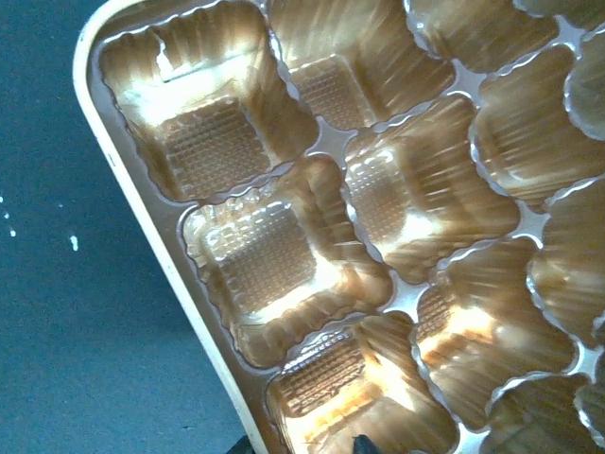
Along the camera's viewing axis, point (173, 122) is 14.8 cm out.
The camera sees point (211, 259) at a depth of 15.3 cm.
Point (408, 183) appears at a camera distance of 16.4 cm.
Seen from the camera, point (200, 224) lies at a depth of 15.2 cm.
